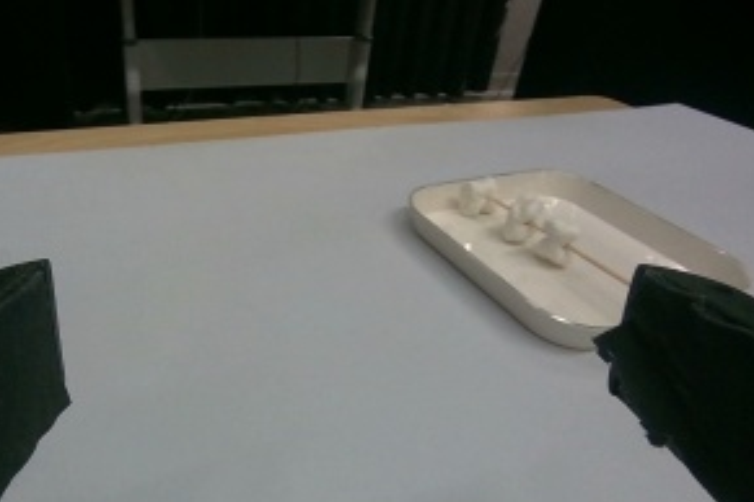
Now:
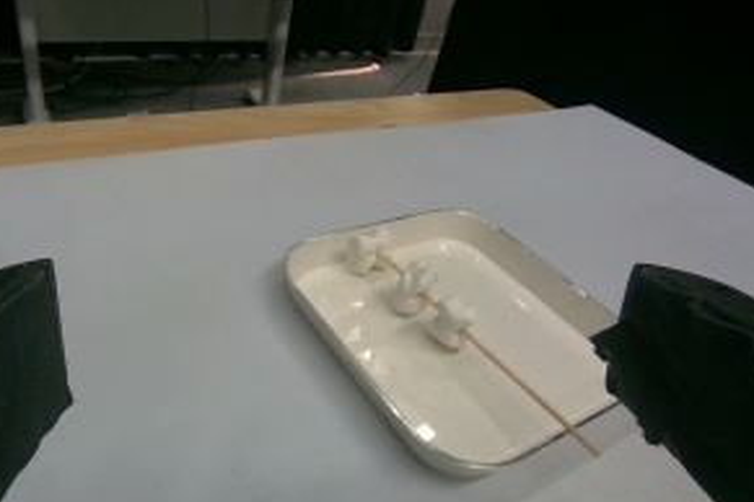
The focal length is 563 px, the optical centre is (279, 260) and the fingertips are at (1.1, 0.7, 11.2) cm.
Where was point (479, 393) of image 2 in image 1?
[588, 296]
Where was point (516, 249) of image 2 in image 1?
[611, 198]
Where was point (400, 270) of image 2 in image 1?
[508, 206]
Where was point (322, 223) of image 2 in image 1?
[434, 180]
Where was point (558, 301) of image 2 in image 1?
[657, 240]
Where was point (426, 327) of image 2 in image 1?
[534, 250]
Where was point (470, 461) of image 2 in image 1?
[587, 326]
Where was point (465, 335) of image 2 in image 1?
[570, 249]
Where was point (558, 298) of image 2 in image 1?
[657, 238]
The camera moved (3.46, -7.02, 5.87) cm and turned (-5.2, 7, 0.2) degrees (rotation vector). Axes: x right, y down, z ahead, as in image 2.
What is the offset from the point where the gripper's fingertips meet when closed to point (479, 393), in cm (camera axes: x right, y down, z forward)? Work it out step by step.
In image 1: (588, 296)
Lens distortion: small
Corrected for the turn = (588, 296) rotated by (5.2, -7, -0.2) degrees = (503, 243)
Shift in y = 243 - 393 = -150 px
Pixels from centre = 243 - 260 = -17 px
Depth = (focal length * move down - pixels from centre * move ahead) / shift = (563 * (-7.02) - (-17) * 5.87) / (-150) = (-3952.26 - (-99.79)) / (-150) = -3852.47 / (-150) = 25.7 cm
Right of the camera = (x - centre x) * depth / focal length = (479 - 279) * 25.7 / 563 = 9.1 cm
Down from the camera = (y - centre y) * depth / focal length = (393 - 260) * 25.7 / 563 = 6.1 cm
Offset = (right, down, depth) - fingertips = (9.1, 6.1, 25.7) - (1.1, 0.7, 11.2) = (8.0, 5.4, 14.5) cm
Would the fingertips close on that exact spot? no
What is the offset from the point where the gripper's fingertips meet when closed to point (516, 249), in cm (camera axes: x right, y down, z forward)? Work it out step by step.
In image 1: (611, 198)
Lens distortion: small
Corrected for the turn = (611, 198) rotated by (5.2, -7, -0.2) degrees = (528, 150)
Shift in y = 150 - 249 = -99 px
Pixels from centre = 150 - 260 = -110 px
Depth = (focal length * move down - pixels from centre * move ahead) / shift = (563 * (-7.02) - (-110) * 5.87) / (-99) = (-3952.26 - (-645.7)) / (-99) = -3306.56 / (-99) = 33.4 cm
Right of the camera = (x - centre x) * depth / focal length = (516 - 279) * 33.4 / 563 = 14.1 cm
Down from the camera = (y - centre y) * depth / focal length = (249 - 260) * 33.4 / 563 = -0.7 cm
Offset = (right, down, depth) - fingertips = (14.1, -0.7, 33.4) - (1.1, 0.7, 11.2) = (13.0, -1.4, 22.2) cm
Would the fingertips close on that exact spot? no
